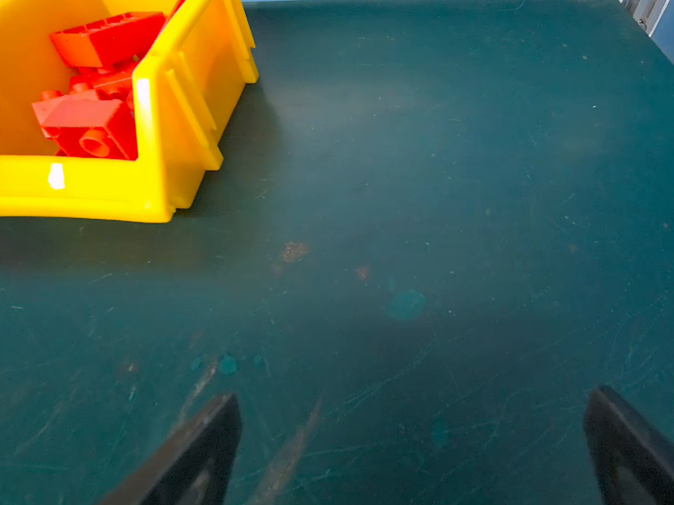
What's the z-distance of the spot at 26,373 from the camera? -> The photo places the spot at 26,373 at a depth of 0.196m.
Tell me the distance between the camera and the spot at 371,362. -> Measured from the camera, the spot at 371,362 is 0.171m away.
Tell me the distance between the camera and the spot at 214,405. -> The spot at 214,405 has a depth from the camera of 0.098m.
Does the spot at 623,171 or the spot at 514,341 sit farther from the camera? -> Of the two, the spot at 623,171 and the spot at 514,341, the farther is the spot at 623,171.
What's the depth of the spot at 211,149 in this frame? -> The z-distance from the camera to the spot at 211,149 is 0.224m.
